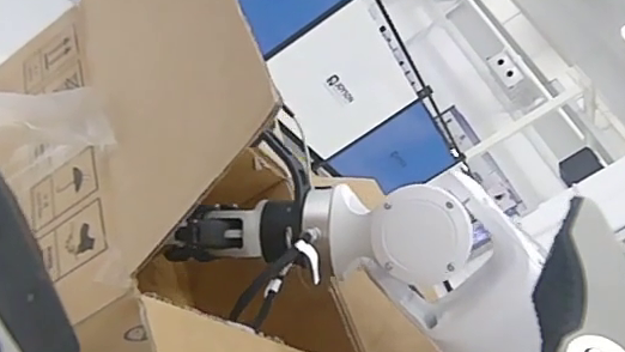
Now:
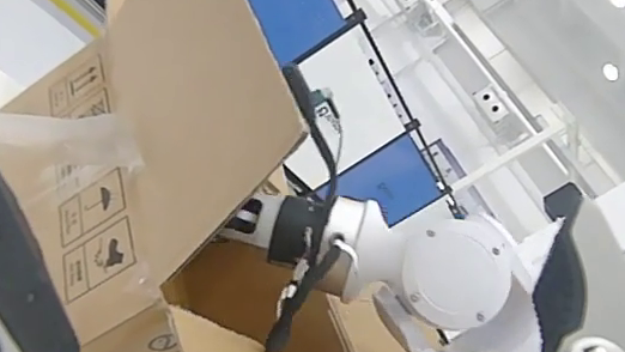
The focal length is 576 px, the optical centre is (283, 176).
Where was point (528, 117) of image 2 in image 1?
[543, 82]
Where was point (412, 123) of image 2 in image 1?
[424, 90]
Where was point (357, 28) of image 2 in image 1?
out of view
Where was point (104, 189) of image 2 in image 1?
[77, 170]
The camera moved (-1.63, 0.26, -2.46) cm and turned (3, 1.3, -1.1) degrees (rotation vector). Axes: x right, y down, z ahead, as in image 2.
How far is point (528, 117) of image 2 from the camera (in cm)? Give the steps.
In image 1: (543, 82)
Lens distortion: small
Corrected for the turn = (543, 82) rotated by (-3, -1.3, 1.1) degrees = (527, 118)
Parallax in x = 527 - 528 = -1 px, too small to triangulate
Depth by eye ≈ 690.8 cm
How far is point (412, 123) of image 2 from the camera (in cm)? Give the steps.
In image 1: (424, 90)
Lens distortion: small
Corrected for the turn = (424, 90) rotated by (-3, -1.3, 1.1) degrees = (411, 124)
Parallax in x = 411 - 412 = -1 px, too small to triangulate
Depth by eye ≈ 416.3 cm
